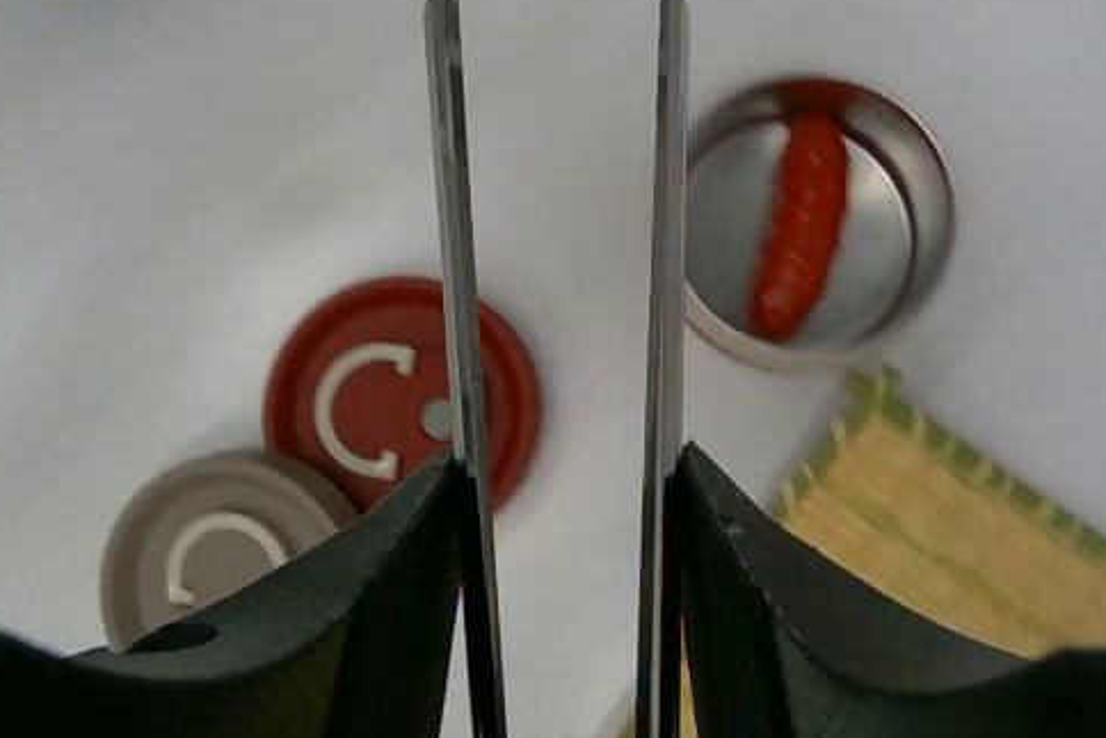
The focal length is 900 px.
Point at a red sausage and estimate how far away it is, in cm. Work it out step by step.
Position in the image: (810, 206)
Edge pixels: (771, 221), (837, 236)
Size in pixels = sqrt((837 - 771)^2 + (236 - 221)^2) = 68 px
True size ≈ 2.7 cm
Distance = focal length * true size / size in pixels = 900 * 2.7 / 68 = 35.7 cm
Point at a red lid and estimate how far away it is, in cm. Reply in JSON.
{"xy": [357, 398], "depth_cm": 37.4}
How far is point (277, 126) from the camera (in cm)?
40.6
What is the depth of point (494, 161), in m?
0.399
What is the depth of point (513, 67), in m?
0.403
